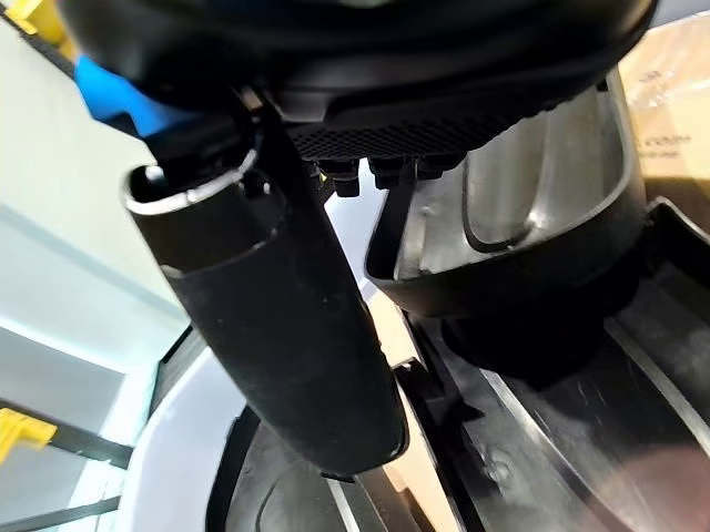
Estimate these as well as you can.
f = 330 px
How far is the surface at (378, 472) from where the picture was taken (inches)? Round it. The surface at (378, 472) sits about 6 in away.
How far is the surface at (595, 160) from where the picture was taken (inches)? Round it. The surface at (595, 160) sits about 7 in away.
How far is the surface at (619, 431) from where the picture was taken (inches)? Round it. The surface at (619, 431) sits about 5 in away.
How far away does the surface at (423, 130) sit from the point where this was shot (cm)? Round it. It's roughly 6 cm from the lens.
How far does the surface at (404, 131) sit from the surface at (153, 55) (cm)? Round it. Roughly 4 cm.
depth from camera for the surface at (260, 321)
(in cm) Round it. The depth is 6 cm.
